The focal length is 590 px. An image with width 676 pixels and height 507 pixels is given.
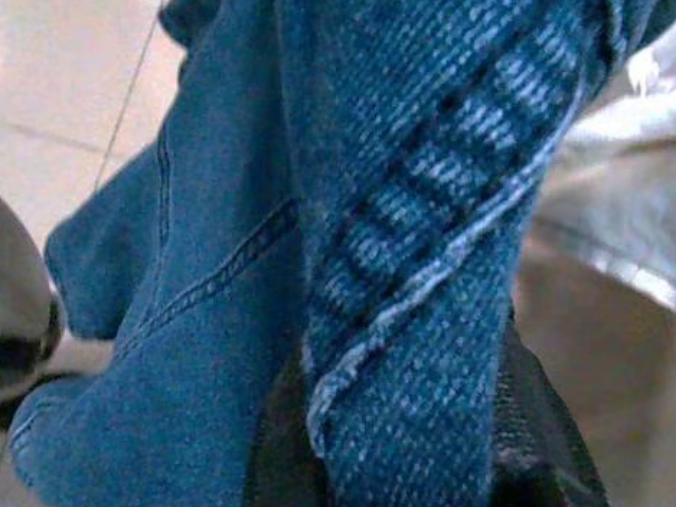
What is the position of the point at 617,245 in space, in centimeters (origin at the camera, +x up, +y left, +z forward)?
(0.4, -14.5, 29.8)

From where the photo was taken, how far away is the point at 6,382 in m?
0.424

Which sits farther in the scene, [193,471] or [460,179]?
[193,471]

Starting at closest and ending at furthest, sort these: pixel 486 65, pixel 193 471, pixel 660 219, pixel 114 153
pixel 486 65
pixel 193 471
pixel 660 219
pixel 114 153

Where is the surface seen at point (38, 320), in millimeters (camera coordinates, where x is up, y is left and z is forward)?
(-46, 207, 403)

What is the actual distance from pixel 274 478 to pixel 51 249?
0.927 ft

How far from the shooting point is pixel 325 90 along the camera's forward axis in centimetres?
6.4

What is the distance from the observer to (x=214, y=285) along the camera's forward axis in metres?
0.127

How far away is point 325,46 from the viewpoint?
0.211 feet

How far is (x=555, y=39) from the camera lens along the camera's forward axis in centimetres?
5.7

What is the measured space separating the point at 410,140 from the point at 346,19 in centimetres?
1.6

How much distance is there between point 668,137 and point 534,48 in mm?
234

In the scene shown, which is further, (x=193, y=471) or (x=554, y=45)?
(x=193, y=471)

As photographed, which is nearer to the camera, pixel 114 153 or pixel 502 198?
pixel 502 198

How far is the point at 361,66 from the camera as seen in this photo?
2.37 inches

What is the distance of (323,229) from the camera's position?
2.45 inches

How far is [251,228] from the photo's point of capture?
12.2 cm

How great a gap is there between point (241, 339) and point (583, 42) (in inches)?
3.34

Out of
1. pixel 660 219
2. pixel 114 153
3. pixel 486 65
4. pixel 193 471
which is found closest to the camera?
pixel 486 65

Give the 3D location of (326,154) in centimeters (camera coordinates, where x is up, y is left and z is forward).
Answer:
(1.1, 0.1, 6.4)

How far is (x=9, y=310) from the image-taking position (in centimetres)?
36.8

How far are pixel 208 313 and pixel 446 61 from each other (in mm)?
86
